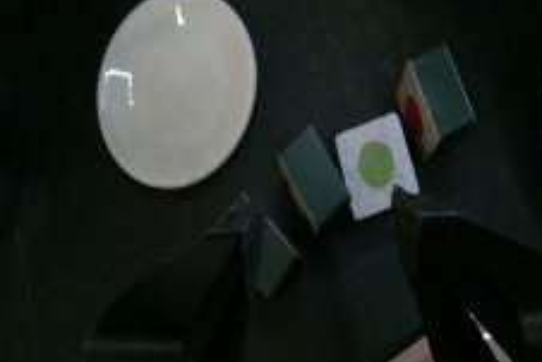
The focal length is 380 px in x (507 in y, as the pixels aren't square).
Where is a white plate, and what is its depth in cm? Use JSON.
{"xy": [178, 85], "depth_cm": 23.0}
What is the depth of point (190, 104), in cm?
22.7
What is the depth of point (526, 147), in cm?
21.9
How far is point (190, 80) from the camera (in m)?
0.23
